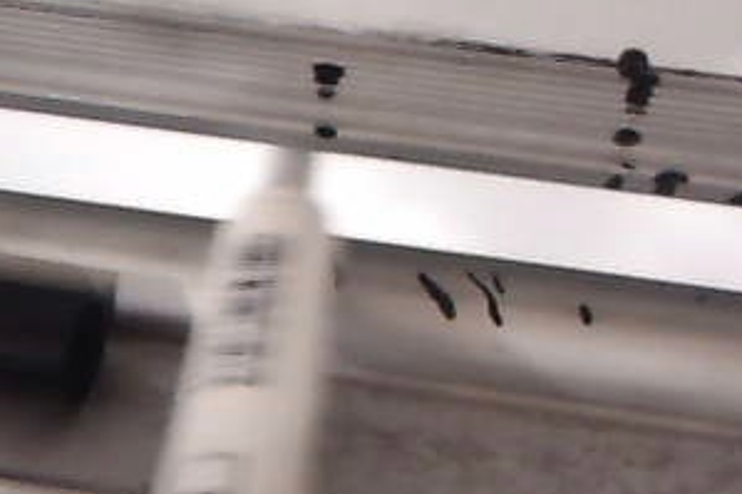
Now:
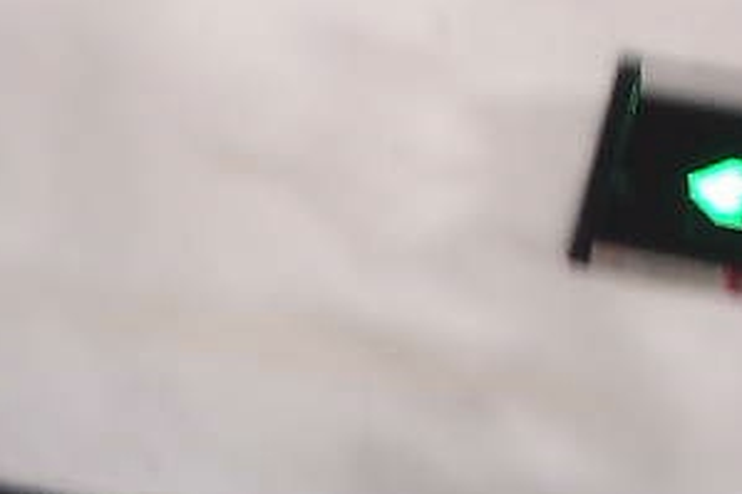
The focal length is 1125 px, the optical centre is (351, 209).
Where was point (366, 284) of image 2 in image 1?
out of view
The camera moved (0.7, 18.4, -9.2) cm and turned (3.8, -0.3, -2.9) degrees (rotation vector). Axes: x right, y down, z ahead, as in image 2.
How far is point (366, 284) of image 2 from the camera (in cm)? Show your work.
Same point in image 1: out of view, so can't triangulate
Estimated depth ≈ 77.1 cm
